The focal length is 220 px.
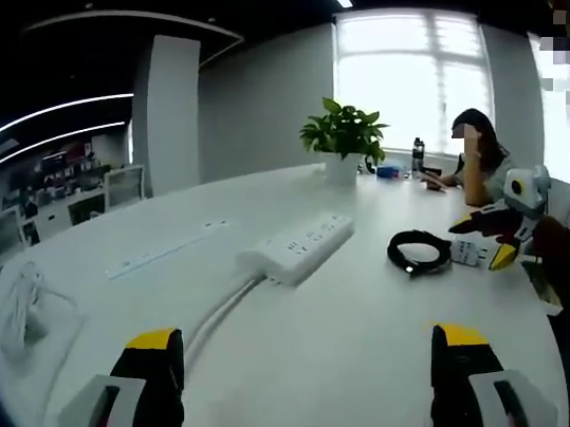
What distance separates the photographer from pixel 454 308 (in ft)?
0.580

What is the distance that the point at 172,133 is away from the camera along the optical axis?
255.4 centimetres

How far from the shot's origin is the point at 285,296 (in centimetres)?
23.2

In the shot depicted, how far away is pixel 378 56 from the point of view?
1.829m

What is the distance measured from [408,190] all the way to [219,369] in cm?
82.8

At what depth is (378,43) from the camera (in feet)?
5.818

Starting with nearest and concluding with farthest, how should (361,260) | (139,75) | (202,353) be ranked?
(202,353)
(361,260)
(139,75)

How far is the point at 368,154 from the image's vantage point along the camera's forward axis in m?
0.881

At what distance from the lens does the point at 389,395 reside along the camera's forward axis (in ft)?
0.349

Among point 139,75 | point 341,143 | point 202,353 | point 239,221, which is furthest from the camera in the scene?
point 139,75

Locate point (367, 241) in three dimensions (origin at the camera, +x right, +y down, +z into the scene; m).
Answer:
(0.137, 0.046, 0.354)

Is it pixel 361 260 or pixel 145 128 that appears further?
pixel 145 128

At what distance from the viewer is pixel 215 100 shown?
3115mm

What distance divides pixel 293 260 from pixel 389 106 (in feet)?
7.575

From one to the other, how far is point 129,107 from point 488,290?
6.292 m

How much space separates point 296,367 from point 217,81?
380.7cm

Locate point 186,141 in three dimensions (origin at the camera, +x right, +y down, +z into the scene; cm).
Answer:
(-135.6, -100.1, 275.7)

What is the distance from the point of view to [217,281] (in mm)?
263

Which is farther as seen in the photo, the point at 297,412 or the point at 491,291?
the point at 491,291

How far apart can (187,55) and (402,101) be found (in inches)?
114.63

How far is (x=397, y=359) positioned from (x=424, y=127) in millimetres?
2309

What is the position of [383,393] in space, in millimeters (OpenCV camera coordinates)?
(68, 128, 109)

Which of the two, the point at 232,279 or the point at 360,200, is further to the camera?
the point at 360,200
